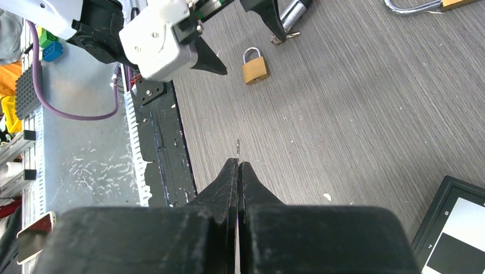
Q1. Tell me if the brass padlock @ 255,68 would slide into a 7.8cm opening without touching the sides.
A1. yes

Q2. From where this photo was taken, how far away is the brass padlock @ 255,68 (cm)?
A2. 36.2cm

